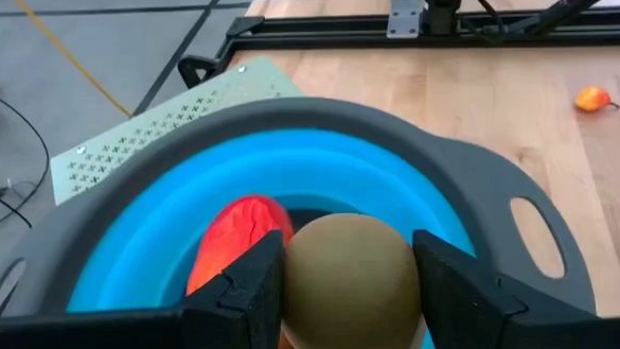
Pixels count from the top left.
Question: What is the distance between the camera and the spot at column 423, row 243, in cm? Answer in a sentence.
Answer: That's 9.4 centimetres.

Question: Of the spot at column 346, row 297 and the spot at column 437, row 172, which sits deeper in the scene? Answer in a sentence.
Answer: It would be the spot at column 437, row 172.

Question: In the actual world, the spot at column 429, row 273 is how far from the spot at column 437, row 172, in cm? Tell me briefly.
Answer: Somewhere around 7.5 centimetres.

Question: Judge whether the spot at column 10, row 7 lies more than 200 centimetres away from the camera. (yes/no)
Answer: yes

Question: i need the depth for the spot at column 431, row 295
Answer in cm. Tell me briefly.
Answer: Somewhere near 8.8 centimetres.

Question: How much distance lies between the spot at column 587, row 308 and the spot at column 346, row 297, point to point, in cm? Answer in a sentence.
Answer: It comes to 8.6 centimetres.

Question: Let me know the depth of the spot at column 587, row 308. Answer in cm. Tell me briefly.
Answer: 10.8 centimetres.

Question: I'd like the distance from the camera to the spot at column 429, row 273. Answer in cm. Tell me briefly.
Answer: 8.9 centimetres.

